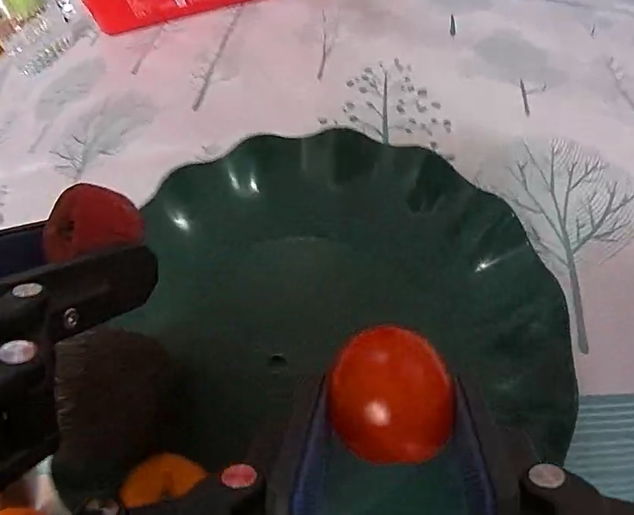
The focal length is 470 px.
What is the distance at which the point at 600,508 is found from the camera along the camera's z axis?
0.060 metres

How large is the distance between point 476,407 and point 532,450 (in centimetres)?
1.8

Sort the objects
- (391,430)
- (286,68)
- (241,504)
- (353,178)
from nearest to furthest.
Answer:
(241,504) < (391,430) < (353,178) < (286,68)

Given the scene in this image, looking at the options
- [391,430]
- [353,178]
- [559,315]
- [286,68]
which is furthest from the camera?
[286,68]

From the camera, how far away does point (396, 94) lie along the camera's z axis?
0.280m

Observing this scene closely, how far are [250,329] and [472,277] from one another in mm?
103

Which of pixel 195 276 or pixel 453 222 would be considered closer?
pixel 453 222

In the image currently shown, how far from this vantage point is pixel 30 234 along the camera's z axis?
0.421 feet

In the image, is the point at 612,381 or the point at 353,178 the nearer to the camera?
the point at 612,381

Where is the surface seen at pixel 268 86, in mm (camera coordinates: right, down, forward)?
(-36, -119, 310)

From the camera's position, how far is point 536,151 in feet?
0.775

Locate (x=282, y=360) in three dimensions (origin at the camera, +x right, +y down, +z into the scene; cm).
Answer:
(-1.6, 4.5, 20.1)

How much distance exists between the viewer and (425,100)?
0.894 feet

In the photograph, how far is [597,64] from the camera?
0.263 metres

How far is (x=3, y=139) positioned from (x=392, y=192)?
0.398 meters

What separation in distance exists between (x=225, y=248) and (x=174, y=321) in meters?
0.045

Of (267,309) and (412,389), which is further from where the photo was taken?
(267,309)

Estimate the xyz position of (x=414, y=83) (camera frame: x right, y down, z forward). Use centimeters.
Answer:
(6.0, -11.3, 28.3)

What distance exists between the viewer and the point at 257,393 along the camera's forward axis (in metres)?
0.196

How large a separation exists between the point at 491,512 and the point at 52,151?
393 millimetres

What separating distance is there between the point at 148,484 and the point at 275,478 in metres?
0.107

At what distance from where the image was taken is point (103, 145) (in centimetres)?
32.3

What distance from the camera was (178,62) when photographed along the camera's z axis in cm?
35.6
